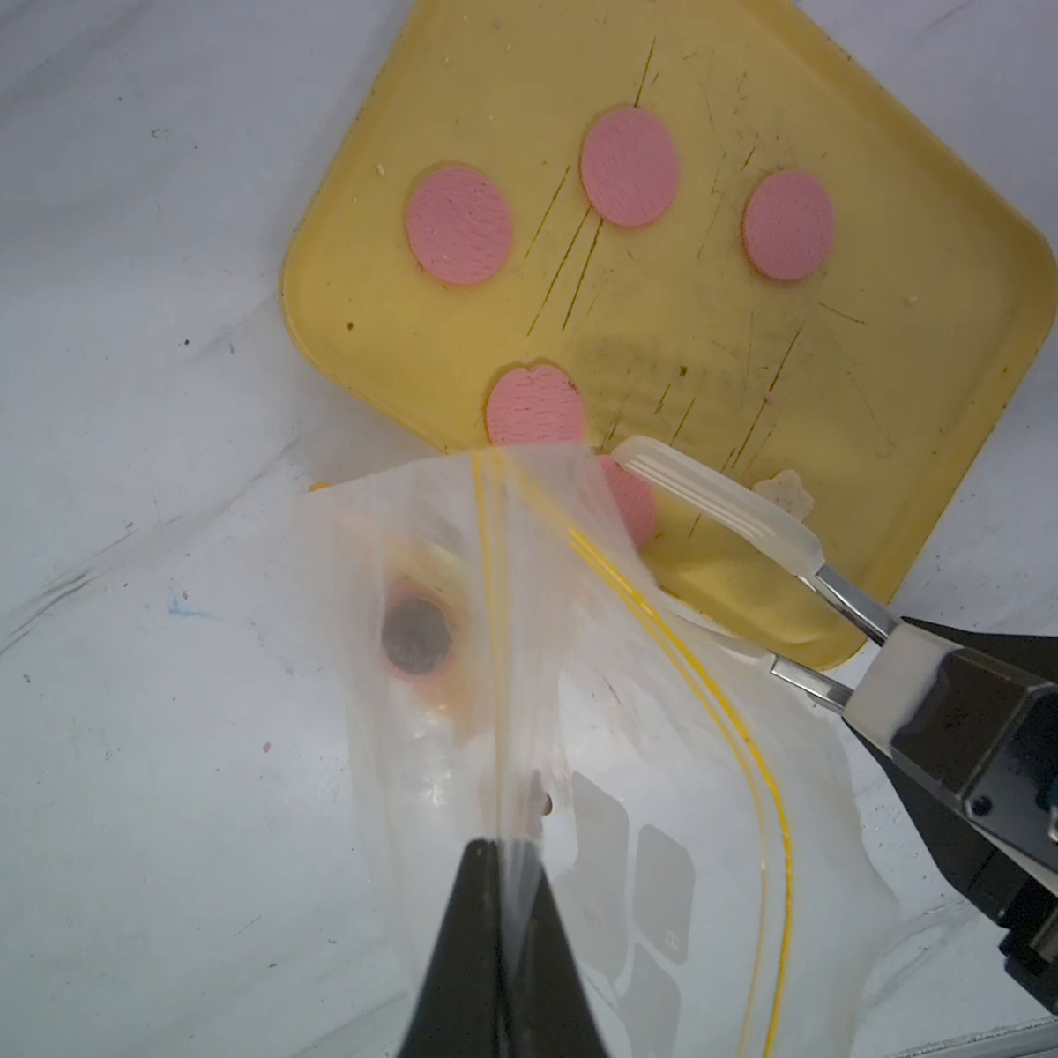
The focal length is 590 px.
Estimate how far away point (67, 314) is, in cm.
22.3
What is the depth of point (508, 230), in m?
0.238
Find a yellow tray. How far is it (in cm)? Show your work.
Position in the image: (887, 350)
Opposite edges: (370, 96), (993, 423)
Size in the image = √((993 − 370)² + (423 − 96)²) = 704 px
True size ≈ 31.2 cm
Depth = focal length × true size / size in the image = 590 × 31.2 / 704 = 26.1 cm
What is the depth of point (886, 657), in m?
0.157
